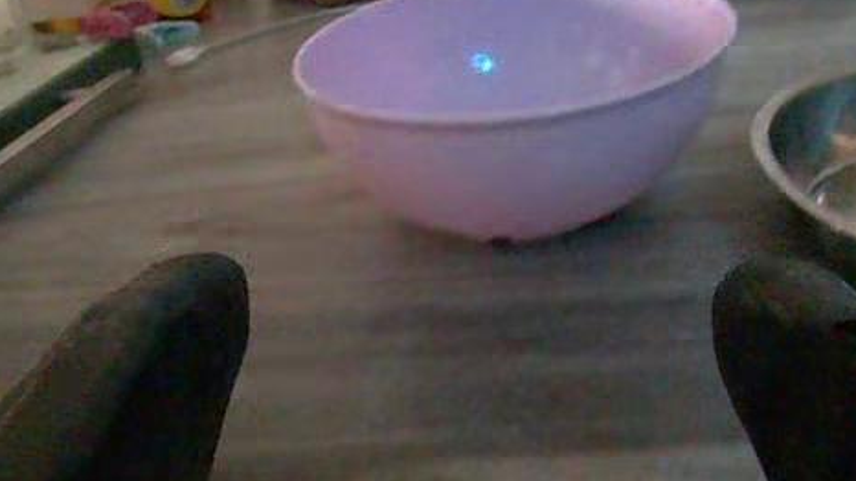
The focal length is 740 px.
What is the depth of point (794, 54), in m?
0.35
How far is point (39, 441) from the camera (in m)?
0.06
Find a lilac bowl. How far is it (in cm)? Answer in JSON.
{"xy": [515, 96], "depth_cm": 30.1}
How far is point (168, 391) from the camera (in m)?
0.07
